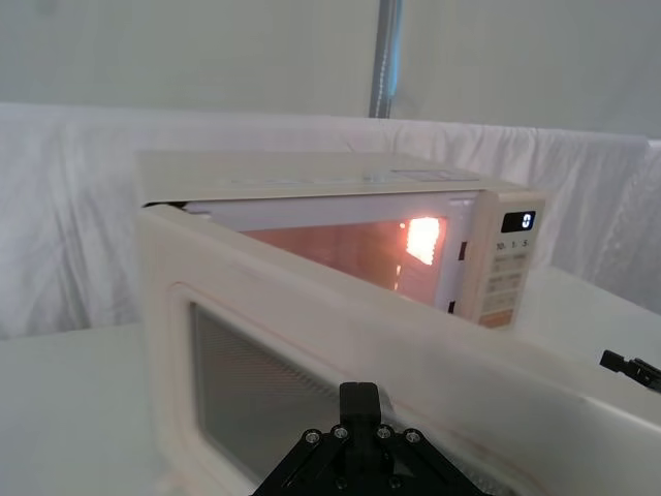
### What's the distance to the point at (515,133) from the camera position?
86.5 cm

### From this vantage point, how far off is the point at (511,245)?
47.4 cm

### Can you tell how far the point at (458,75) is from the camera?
101.7 cm

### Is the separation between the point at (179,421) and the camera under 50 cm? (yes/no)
yes

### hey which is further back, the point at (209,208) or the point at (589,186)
the point at (589,186)

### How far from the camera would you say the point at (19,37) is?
70.1 cm

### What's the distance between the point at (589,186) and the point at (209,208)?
101.2 cm

